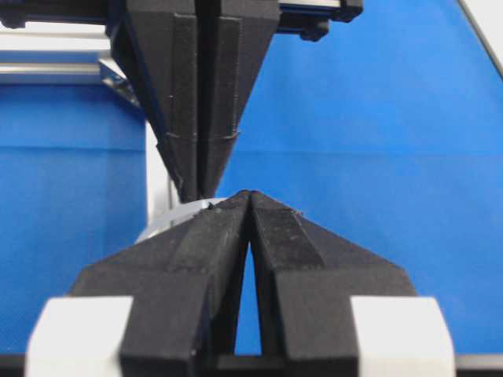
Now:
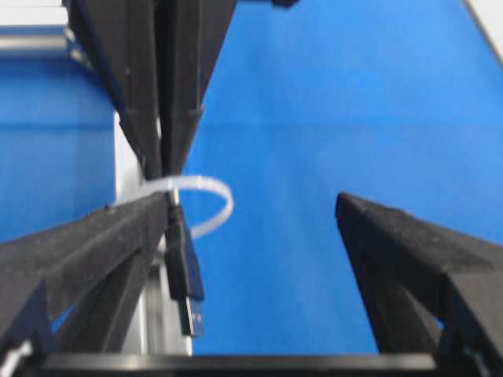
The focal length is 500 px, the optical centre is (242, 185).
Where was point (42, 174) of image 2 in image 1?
[74, 195]
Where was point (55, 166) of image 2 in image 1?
[86, 188]
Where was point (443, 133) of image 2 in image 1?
[461, 164]
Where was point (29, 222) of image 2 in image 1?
[61, 241]
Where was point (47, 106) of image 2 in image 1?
[78, 130]
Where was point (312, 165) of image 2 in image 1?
[334, 192]
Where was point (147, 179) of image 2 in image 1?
[182, 201]
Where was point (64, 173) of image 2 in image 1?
[95, 194]
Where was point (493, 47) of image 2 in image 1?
out of view
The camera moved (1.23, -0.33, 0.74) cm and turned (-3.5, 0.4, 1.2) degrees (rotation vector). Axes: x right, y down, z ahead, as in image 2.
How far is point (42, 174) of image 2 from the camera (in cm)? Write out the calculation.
Match in image 1: (74, 195)
Lens distortion: small
Without the rotation = (74, 195) rotated by (3.5, -0.4, -1.2) degrees = (70, 168)
Shift in x = 70 − 42 = 28 px
Pixels from centre = 70 − 242 = -172 px
Depth = (focal length × move right − pixels from centre × move ahead) ÷ shift = (500 × 1.23 − (-172) × 0.74) ÷ 28 = (615 − (-127.28)) ÷ 28 = 742.28 ÷ 28 = 26.5 cm
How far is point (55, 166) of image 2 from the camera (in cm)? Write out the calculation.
Match in image 1: (86, 188)
Lens distortion: small
Without the rotation = (86, 188) rotated by (3.5, -0.4, -1.2) degrees = (82, 161)
Shift in x = 82 − 55 = 27 px
Pixels from centre = 82 − 242 = -160 px
Depth = (focal length × move right − pixels from centre × move ahead) ÷ shift = (500 × 1.23 − (-160) × 0.74) ÷ 27 = (615 − (-118.4)) ÷ 27 = 733.4 ÷ 27 = 27.2 cm
